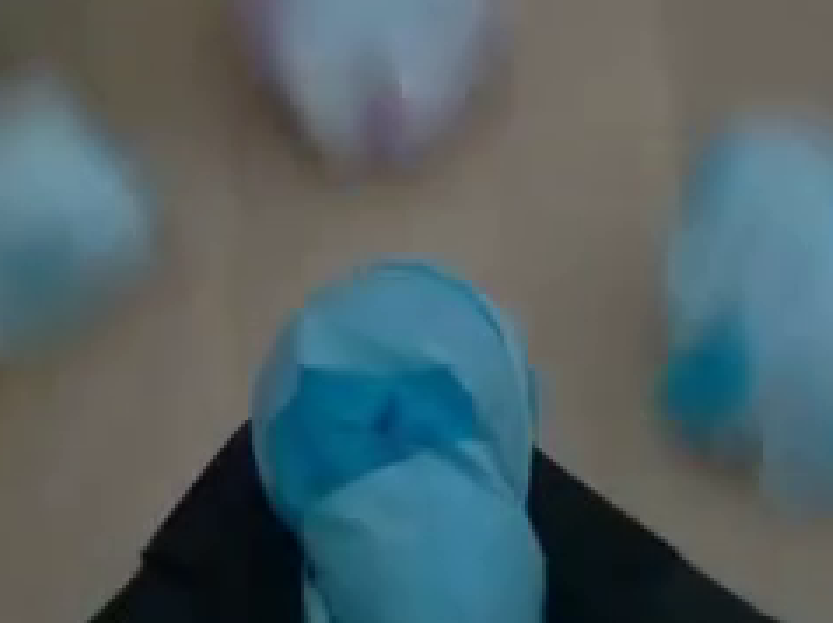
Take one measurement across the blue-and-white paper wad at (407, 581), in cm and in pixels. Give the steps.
Physical span ≈ 1.5 cm
Endpoints: (304, 590), (545, 570)
Span in pixels = sqrt((545 - 304)^2 + (590 - 570)^2) = 242 px
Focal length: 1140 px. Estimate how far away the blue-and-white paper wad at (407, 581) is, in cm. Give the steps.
Depth = focal length * physical span / span in pixels = 1140 * 1.5 / 242 = 7.1 cm
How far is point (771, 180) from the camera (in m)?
0.207
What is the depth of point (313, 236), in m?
0.251
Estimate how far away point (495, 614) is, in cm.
6.6
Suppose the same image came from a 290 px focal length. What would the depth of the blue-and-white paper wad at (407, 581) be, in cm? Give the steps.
Depth = focal length * physical span / span in pixels = 290 * 1.5 / 242 = 1.8 cm
